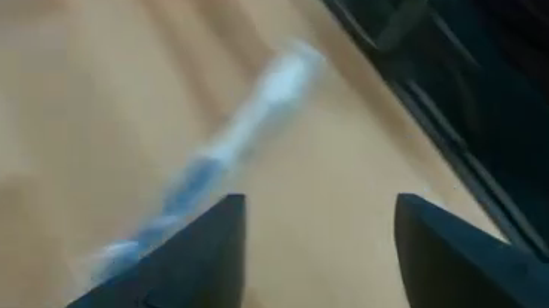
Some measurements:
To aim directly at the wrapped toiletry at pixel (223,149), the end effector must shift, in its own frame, down.
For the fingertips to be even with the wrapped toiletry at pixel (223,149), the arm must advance 10.0 cm.
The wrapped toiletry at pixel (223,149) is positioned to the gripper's left.
